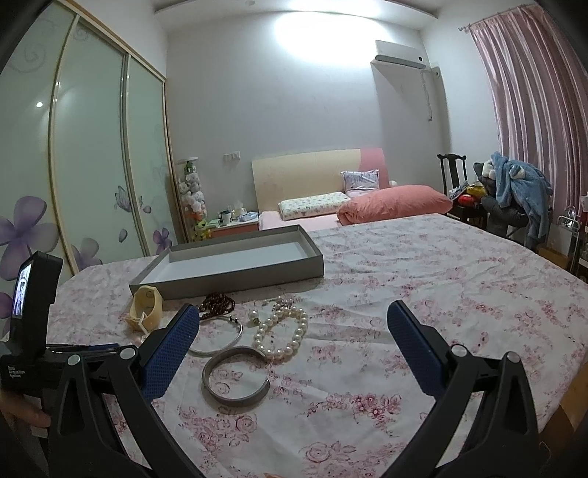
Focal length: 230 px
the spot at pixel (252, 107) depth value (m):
2.11
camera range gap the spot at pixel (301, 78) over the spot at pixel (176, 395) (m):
1.92
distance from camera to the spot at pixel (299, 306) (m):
0.27
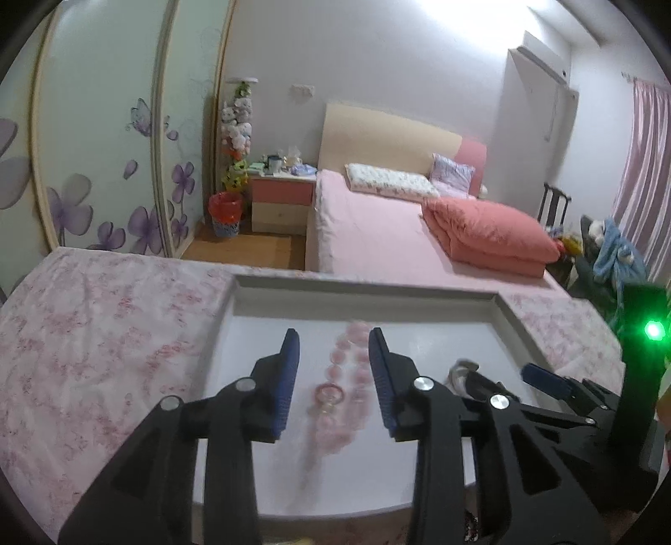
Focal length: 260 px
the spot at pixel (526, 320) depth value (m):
0.31
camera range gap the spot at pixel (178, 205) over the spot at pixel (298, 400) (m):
1.22
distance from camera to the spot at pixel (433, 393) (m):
0.07
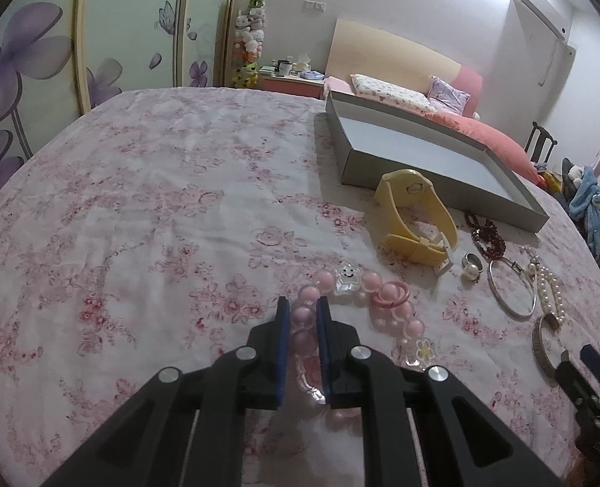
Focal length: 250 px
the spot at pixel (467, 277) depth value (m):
0.17
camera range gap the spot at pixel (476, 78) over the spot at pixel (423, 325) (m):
1.42
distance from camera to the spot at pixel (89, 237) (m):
0.13
